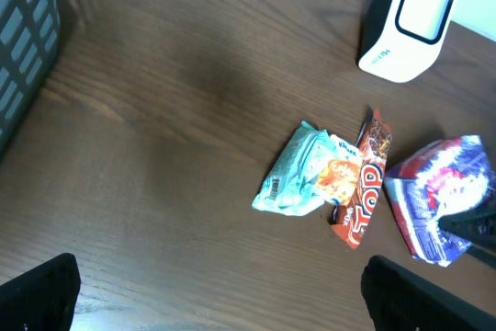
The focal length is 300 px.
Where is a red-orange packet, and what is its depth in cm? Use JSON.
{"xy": [352, 215], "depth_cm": 35.2}
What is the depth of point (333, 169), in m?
0.342
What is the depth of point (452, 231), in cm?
33.8
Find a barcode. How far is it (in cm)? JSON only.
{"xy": [275, 179], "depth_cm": 33.6}
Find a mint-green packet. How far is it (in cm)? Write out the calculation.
Location: (288, 197)
Opposite edges: (282, 213), (326, 132)
Span in the image = √((326 − 282)² + (213 − 132)²) = 92 px
Real span ≈ 10.7 cm
Depth = focal length × real span / span in the image = 300 × 10.7 / 92 = 34.9 cm
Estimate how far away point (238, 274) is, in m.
0.328
